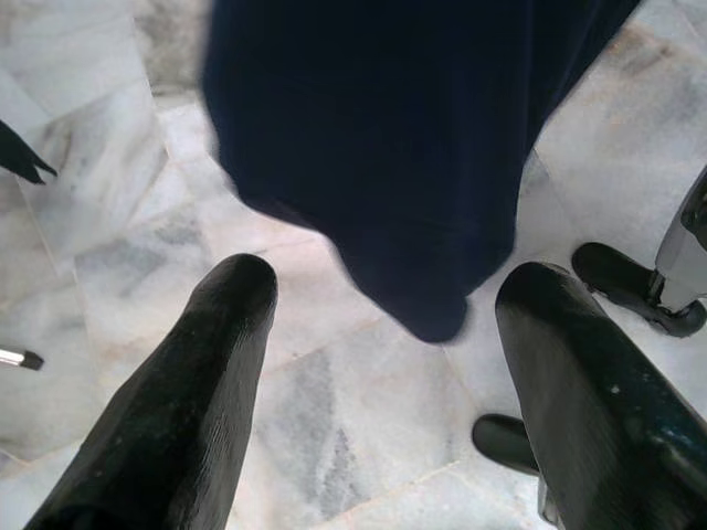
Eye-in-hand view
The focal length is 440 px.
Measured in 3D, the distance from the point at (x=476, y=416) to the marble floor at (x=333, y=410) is 21 centimeters.
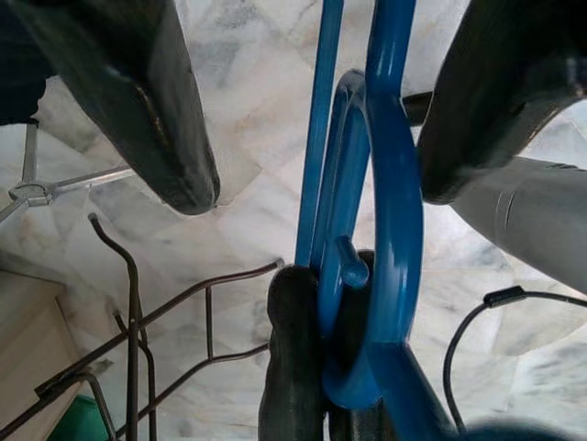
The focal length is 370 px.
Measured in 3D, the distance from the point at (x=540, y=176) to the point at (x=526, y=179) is 1 centimeter.
